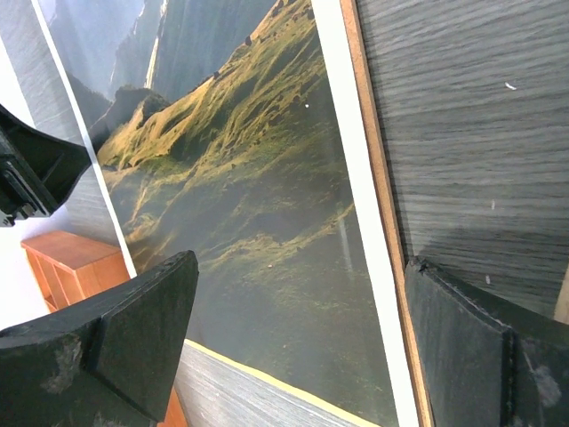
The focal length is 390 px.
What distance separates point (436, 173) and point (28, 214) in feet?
0.936

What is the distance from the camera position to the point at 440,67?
0.372ft

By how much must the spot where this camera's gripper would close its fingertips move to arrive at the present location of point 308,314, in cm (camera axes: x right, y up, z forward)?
(0.6, -3.1, 4.6)

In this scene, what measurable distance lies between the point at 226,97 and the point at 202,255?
0.112 metres

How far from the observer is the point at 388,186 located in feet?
0.457

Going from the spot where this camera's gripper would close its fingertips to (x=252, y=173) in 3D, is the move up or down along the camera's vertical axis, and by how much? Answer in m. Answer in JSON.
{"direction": "up", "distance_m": 0.039}

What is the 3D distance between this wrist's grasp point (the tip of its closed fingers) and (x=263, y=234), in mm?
53

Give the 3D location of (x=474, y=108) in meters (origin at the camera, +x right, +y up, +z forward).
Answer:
(0.056, 0.031, 0.110)

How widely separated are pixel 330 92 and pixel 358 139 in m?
0.020

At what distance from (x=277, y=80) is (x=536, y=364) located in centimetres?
13.3

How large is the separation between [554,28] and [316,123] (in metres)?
0.081

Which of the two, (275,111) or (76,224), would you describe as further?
(76,224)

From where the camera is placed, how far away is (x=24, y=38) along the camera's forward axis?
1.254 ft

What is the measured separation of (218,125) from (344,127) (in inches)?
3.13

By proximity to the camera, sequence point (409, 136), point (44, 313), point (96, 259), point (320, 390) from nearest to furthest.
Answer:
1. point (409, 136)
2. point (320, 390)
3. point (96, 259)
4. point (44, 313)

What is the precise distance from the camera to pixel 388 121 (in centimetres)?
13.2

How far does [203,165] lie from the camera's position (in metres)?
0.219

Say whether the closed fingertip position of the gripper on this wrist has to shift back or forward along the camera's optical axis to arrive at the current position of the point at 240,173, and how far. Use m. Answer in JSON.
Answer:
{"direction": "forward", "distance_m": 0.047}

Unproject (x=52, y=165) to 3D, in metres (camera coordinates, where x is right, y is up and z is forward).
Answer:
(-0.179, 0.037, 0.307)

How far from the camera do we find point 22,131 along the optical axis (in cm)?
27.9

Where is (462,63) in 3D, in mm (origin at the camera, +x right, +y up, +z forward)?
(52, 43, 109)

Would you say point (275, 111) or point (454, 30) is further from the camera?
point (275, 111)

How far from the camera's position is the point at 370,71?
5.14 inches

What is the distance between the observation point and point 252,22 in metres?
0.159

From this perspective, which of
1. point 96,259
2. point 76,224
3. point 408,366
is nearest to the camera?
point 408,366

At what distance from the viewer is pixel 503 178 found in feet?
0.361

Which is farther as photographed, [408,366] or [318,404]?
[318,404]
